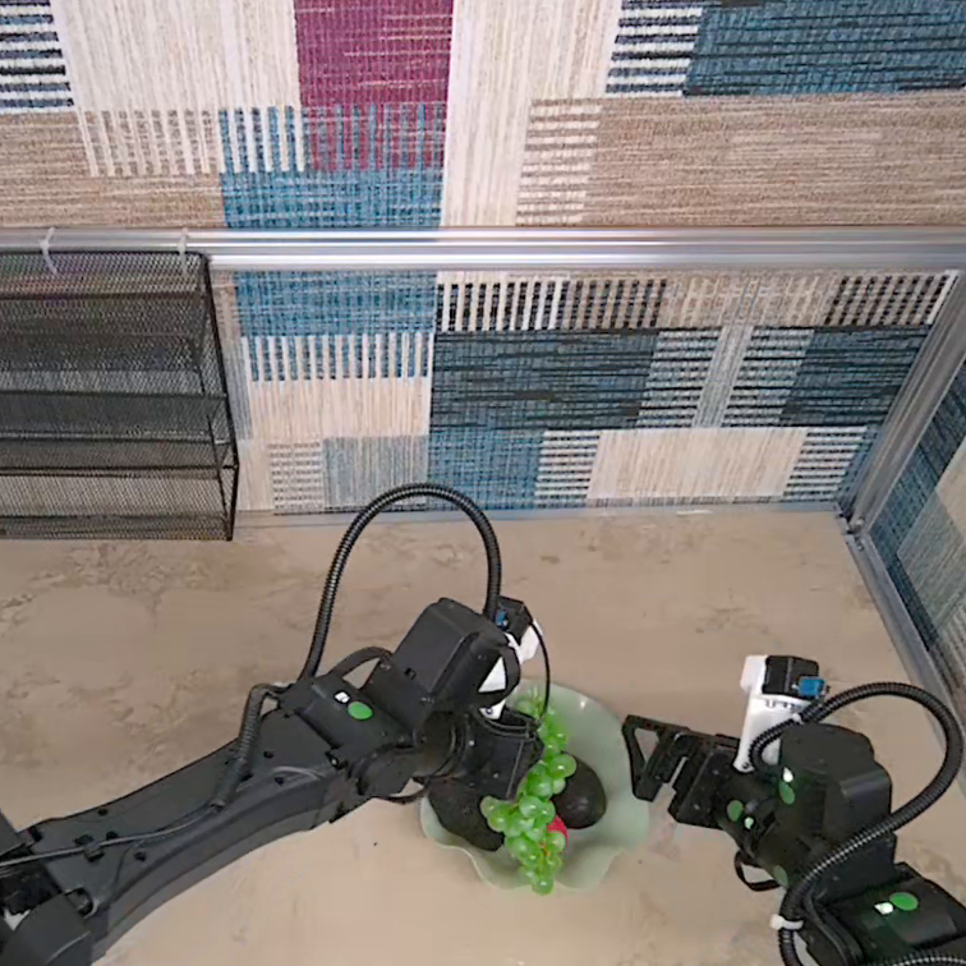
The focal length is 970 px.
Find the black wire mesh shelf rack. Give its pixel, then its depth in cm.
(36, 395), 112.3 cm
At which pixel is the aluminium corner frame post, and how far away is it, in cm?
(928, 410), 112.4 cm
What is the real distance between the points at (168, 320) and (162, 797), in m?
0.68
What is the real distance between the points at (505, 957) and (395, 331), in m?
0.66
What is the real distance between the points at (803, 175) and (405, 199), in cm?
38.4
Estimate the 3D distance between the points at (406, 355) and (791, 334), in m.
0.43
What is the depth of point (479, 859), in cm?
88.4
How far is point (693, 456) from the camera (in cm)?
122.2
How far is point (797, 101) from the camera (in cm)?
87.9
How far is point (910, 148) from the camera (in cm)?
91.7
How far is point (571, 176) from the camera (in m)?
0.93
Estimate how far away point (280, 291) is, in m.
1.03
